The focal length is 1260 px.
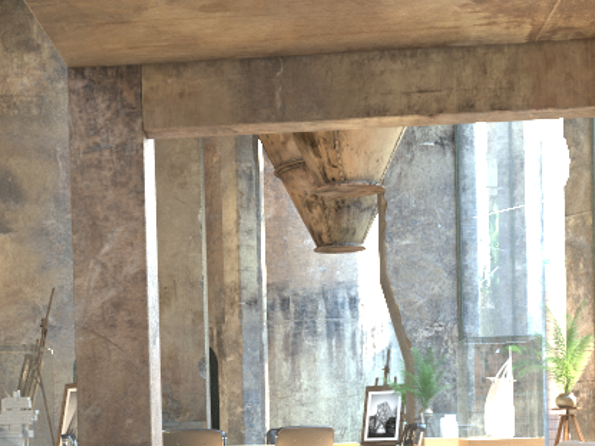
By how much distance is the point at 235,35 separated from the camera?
32.9 feet

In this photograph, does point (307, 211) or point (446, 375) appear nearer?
point (446, 375)

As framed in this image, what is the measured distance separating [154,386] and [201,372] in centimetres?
675

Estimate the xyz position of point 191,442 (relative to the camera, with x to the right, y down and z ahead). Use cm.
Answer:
(-103, 212, 1217)

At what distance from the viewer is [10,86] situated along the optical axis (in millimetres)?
24552

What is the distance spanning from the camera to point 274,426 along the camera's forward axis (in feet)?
76.8

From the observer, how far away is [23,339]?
23.8 m

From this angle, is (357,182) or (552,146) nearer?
(357,182)

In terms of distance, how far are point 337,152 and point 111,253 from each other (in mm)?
5016

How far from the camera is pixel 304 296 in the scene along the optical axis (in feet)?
78.1

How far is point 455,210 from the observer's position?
16955 mm

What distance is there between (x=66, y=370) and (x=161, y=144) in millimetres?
7795

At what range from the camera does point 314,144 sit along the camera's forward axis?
15.0 metres

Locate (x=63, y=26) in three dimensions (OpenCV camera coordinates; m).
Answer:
(-1.73, -1.42, 9.63)

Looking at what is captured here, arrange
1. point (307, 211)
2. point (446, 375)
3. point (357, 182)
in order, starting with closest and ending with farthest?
point (357, 182) < point (446, 375) < point (307, 211)

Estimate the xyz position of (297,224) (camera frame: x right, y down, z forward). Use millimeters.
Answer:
(-7, 47, 24016)

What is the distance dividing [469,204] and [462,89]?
16624 millimetres

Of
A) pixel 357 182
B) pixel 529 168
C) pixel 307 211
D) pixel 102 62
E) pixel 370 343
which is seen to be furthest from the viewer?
pixel 529 168

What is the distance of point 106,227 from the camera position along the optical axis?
10.4 m

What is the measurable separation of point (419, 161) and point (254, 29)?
24.3 feet

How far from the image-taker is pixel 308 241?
23980 millimetres

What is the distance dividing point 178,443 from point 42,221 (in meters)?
12.8

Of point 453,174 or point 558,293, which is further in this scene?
point 558,293
